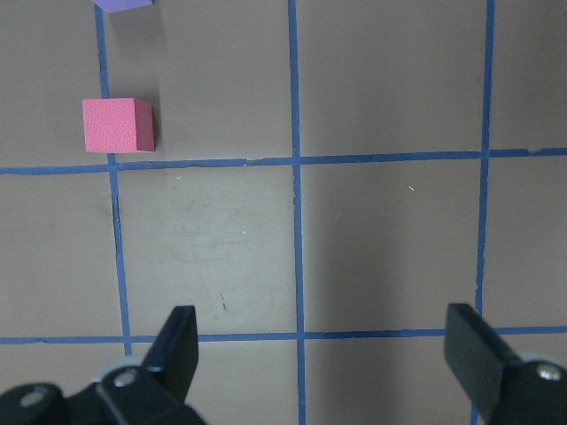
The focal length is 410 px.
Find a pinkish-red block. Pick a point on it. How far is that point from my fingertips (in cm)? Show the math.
Where the fingertips would meet: pixel (320, 311), depth ≈ 15.9 cm
Pinkish-red block: pixel (119, 126), depth ≈ 47.0 cm
Forward = object depth - fingertip depth = 47.0 - 15.9 = 31.1 cm
Right of the fingertips ≈ -20.6 cm
Down from the fingertips ≈ -13.5 cm
Straight-line distance = √(forward² + right² + down²) = √(31.1² + (-20.6)² + (-13.5)²) = 39.7 cm
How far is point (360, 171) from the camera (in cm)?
53.1
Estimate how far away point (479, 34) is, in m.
0.50
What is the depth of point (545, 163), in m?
0.53
